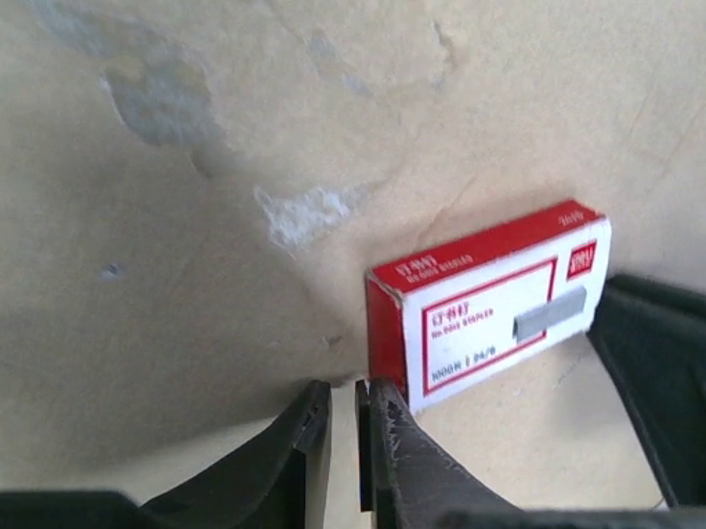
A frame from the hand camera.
depth from camera for the small closed red-and-white cardboard box seen at 493,307
A. 0.08 meters B. 0.15 meters C. 0.27 meters

B

In this picture, how far from the camera is point 551,2?
A. 0.27 meters B. 0.14 meters C. 0.52 meters

B

What distance is point 118,234 from the camera at?
A. 0.06 meters B. 0.11 meters

B

What's the depth of point 471,159 in this frame?
A. 0.07 meters B. 0.14 meters

B

In terms of distance to the camera, which is greater: point 206,84 or point 173,405?
A. point 206,84 B. point 173,405

B

Check: point 130,439 nearer than 0.06 meters to camera?
A. No B. Yes

A

How far away from the viewer does point 652,57 sit?
A. 0.35 meters B. 0.16 meters

B

Point 471,159 to the small closed red-and-white cardboard box seen at 493,307, how far?
A. 0.04 meters B. 0.05 meters

A

